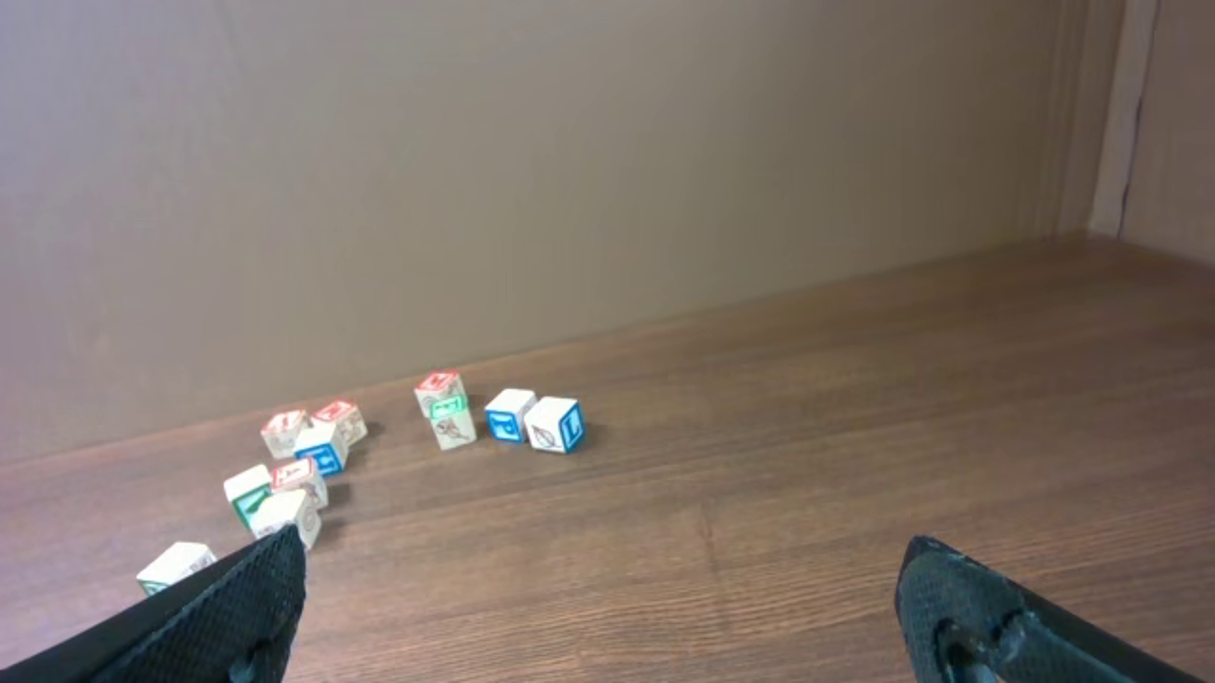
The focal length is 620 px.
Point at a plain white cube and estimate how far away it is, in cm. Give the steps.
Position in the image: (555, 424)
Opposite edges: (526, 424), (583, 424)
Size in the image = 583 - 526 = 57 px
True size ~ 4.2 cm
Depth = focal length * true size / size in the image = 620 * 4.2 / 57 = 45.7 cm
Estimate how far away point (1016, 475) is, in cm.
34.7
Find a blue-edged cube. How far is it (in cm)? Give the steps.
Position in the image: (513, 401)
Opposite edges: (503, 438), (515, 390)
Size in the image = sqrt((515 - 503)**2 + (438 - 390)**2) = 49 px
True size ~ 3.9 cm
Depth = focal length * true size / size in the image = 620 * 3.9 / 49 = 49.3 cm
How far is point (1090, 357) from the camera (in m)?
0.43
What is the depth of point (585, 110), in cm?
54.9
